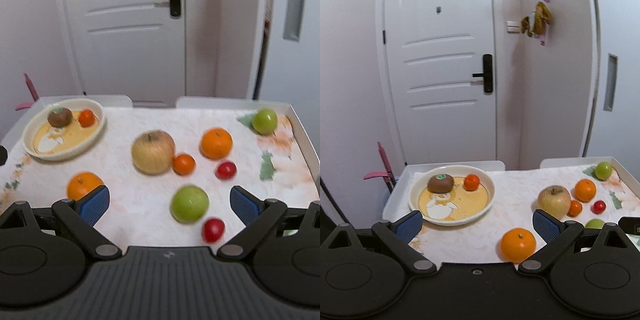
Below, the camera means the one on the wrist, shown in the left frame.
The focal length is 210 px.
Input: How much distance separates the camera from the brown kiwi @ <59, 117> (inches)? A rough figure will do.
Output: 17 inches.
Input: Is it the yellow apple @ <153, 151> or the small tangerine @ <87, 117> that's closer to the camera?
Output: The yellow apple.
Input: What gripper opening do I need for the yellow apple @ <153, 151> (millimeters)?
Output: 68 millimeters.
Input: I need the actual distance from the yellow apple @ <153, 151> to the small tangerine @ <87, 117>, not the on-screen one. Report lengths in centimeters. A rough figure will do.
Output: 20 centimeters.
